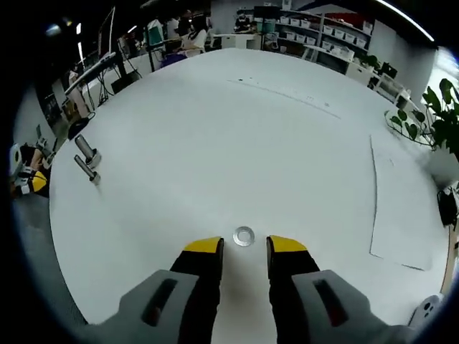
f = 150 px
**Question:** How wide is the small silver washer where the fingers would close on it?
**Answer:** About 2.0 cm

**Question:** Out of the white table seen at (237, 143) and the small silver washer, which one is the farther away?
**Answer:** The white table

